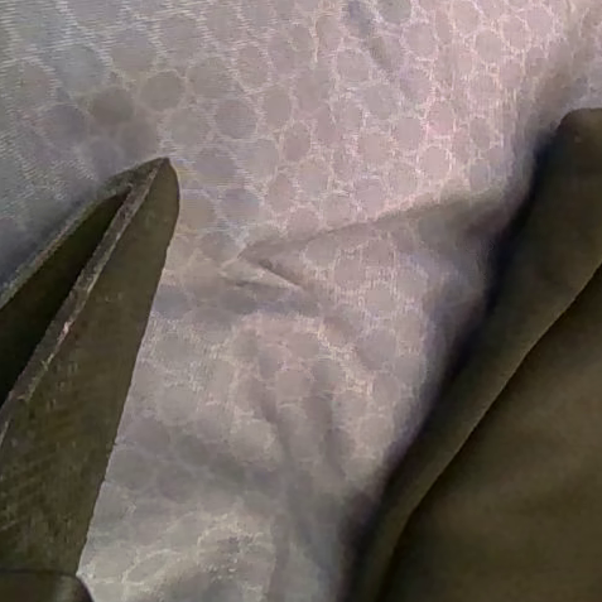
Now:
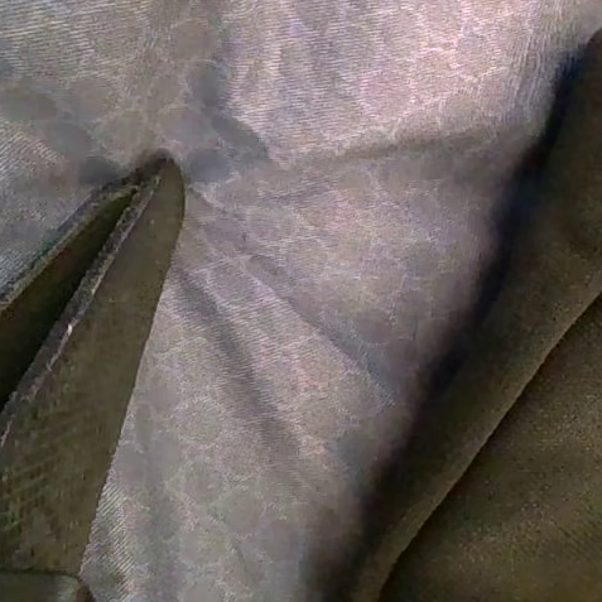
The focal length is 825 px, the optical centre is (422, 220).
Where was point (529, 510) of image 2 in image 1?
[512, 477]
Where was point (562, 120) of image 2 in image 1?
[538, 183]
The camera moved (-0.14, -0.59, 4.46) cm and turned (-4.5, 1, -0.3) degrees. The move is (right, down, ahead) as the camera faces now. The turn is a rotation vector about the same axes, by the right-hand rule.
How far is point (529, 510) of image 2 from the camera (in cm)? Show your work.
Same point in image 1: (512, 477)
Lens distortion: small
Without the rotation = (512, 477) rotated by (4.5, -1, 0.3) degrees = (495, 408)
Parallax in y = 408 - 510 = -102 px
Pixels from centre = 408 - 220 = 188 px
Depth = (focal length * move down - pixels from centre * move ahead) / parallax = (825 * (-0.59) - 188 * 4.46) / (-102) = (-486.75 - 838.48) / (-102) = -1325.23 / (-102) = 13.0 cm
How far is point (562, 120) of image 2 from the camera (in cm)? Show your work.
Same point in image 1: (538, 183)
Lens distortion: small
Without the rotation = (538, 183) rotated by (4.5, -1, 0.3) degrees = (524, 118)
Parallax in x = 524 - 562 = -38 px
Pixels from centre = 524 - 422 = 102 px
Depth = (focal length * move right - pixels from centre * move ahead) / parallax = (825 * (-0.14) - 102 * 4.46) / (-38) = (-115.5 - 454.92) / (-38) = -570.42 / (-38) = 15.0 cm
